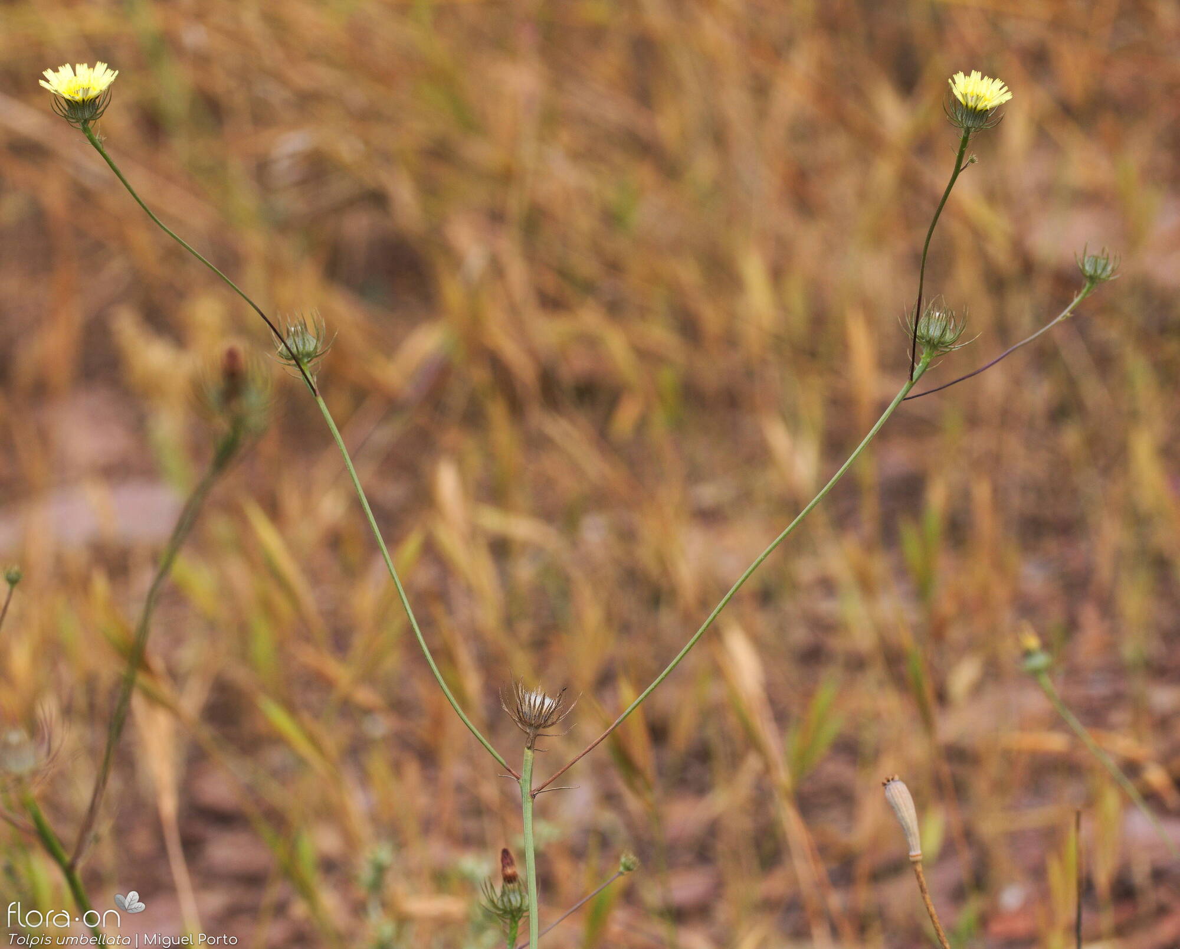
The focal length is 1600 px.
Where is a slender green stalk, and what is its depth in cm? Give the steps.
Position in the image: (331, 427)
Edges: (86, 125), (515, 776)
Size in the image = √((515 − 86)² + (776 − 125)²) = 780 px
Real size ≈ 14.0 cm
Distance = focal length × real size ÷ size in the image = 1600 × 14.0 ÷ 780 = 28.7 cm
